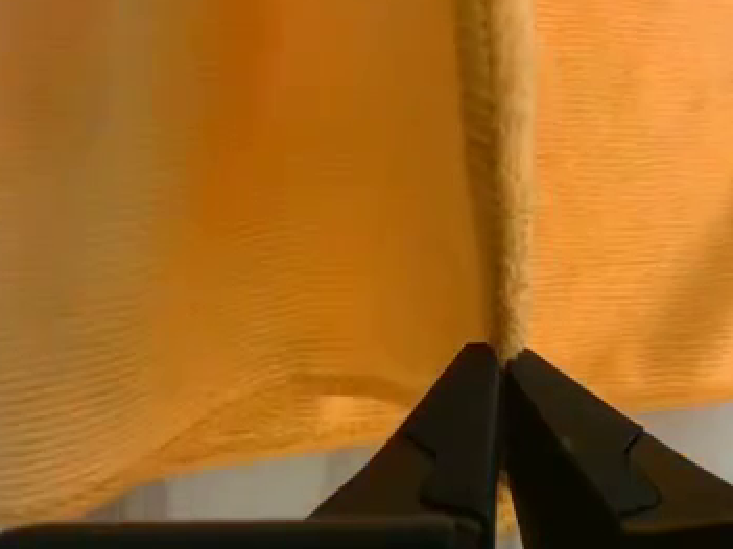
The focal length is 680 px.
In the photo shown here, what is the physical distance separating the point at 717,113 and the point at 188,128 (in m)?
0.15

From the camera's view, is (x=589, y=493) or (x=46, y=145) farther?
(x=46, y=145)

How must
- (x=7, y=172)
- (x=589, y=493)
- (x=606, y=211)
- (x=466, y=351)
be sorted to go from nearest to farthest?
(x=589, y=493) → (x=466, y=351) → (x=7, y=172) → (x=606, y=211)

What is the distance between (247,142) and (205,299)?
36 mm

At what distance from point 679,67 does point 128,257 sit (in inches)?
6.08

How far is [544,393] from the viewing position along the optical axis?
85 millimetres

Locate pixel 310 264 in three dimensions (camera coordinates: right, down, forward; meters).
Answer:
(-0.012, -0.002, 0.156)

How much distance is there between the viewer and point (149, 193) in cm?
15.3

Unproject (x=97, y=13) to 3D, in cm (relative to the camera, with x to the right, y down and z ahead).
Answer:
(-5.5, -5.4, 14.8)

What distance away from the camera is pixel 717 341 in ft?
0.63

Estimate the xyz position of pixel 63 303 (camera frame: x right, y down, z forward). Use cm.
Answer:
(-6.1, 0.6, 14.7)

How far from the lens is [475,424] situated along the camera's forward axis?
7.5 cm

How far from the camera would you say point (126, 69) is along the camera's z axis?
5.93 inches

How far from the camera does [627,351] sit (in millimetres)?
185

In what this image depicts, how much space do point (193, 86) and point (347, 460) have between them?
98 millimetres

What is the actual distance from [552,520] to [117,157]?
11.7 cm

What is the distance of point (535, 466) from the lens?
84 millimetres

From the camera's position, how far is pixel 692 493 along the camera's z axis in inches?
2.33

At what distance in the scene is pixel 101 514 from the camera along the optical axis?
0.16 m

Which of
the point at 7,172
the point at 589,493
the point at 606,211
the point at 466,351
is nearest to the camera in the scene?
the point at 589,493

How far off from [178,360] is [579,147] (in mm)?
113

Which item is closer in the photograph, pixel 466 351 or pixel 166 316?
pixel 466 351

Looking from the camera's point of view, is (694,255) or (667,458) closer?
(667,458)
